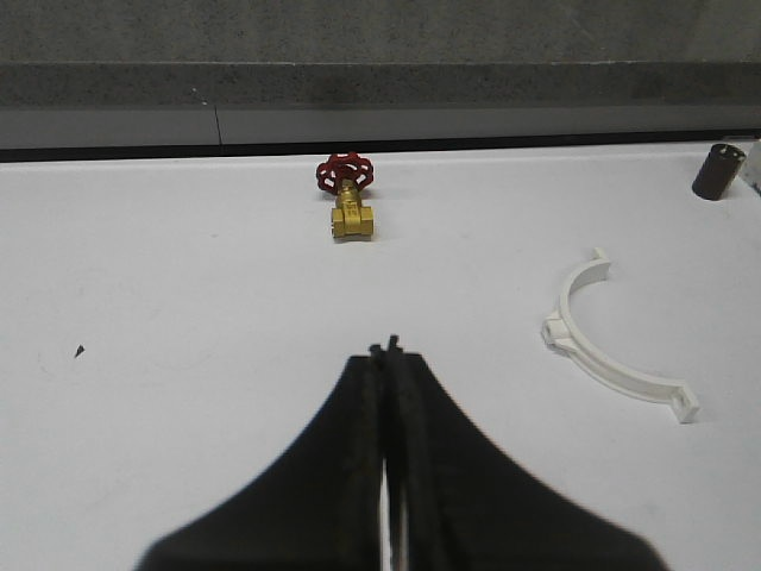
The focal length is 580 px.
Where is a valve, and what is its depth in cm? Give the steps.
Pixel: (345, 173)
Edge pixels: (344, 154), (344, 236)
Apparent span = 236 − 154 = 82 px
True span ≈ 7.4 cm
Depth = focal length × true span / apparent span = 580 × 7.4 / 82 = 52.3 cm
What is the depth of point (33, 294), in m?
0.432
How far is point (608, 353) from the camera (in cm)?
42.2
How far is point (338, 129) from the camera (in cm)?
58.4
